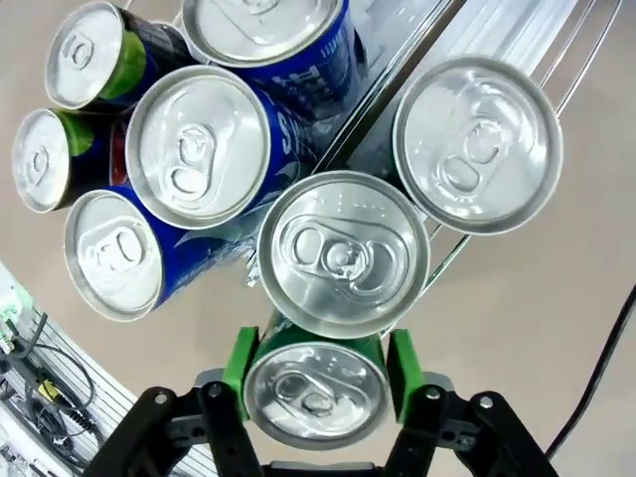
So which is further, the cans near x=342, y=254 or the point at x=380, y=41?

The point at x=380, y=41.

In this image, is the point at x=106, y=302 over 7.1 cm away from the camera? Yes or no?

Yes.

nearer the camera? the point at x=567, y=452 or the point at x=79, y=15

The point at x=79, y=15.

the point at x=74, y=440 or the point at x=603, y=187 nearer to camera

The point at x=603, y=187.

